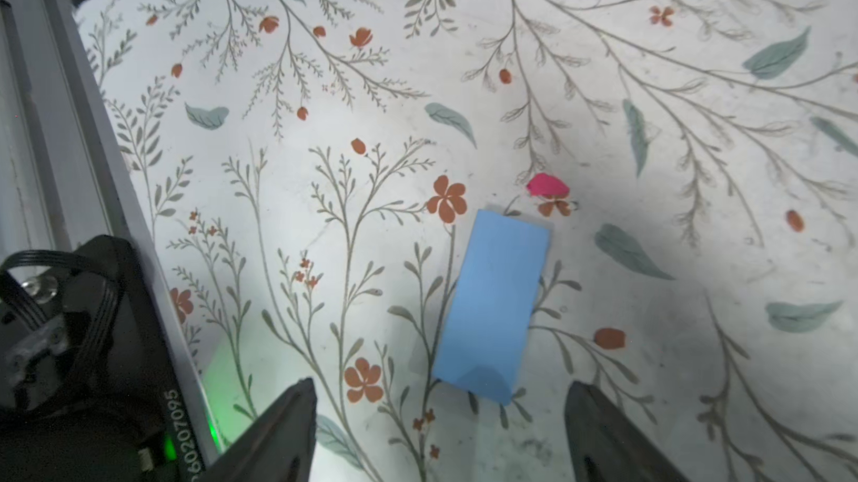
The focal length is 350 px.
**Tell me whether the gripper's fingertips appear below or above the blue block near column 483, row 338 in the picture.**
Below.

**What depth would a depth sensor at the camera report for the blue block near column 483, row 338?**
12.6 cm.

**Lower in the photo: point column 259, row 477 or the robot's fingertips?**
Point column 259, row 477.

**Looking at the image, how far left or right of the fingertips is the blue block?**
1.3 cm to the right.

